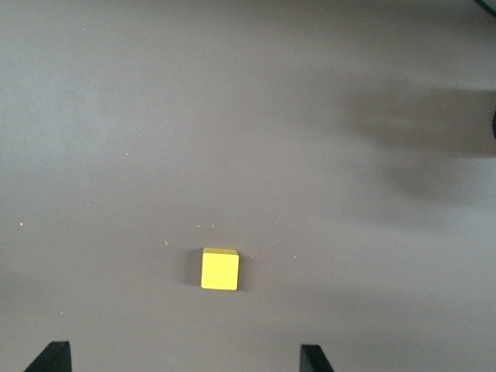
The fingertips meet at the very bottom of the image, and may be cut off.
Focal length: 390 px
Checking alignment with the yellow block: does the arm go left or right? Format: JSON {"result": "right"}
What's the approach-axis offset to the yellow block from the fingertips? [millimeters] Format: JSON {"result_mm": 373}
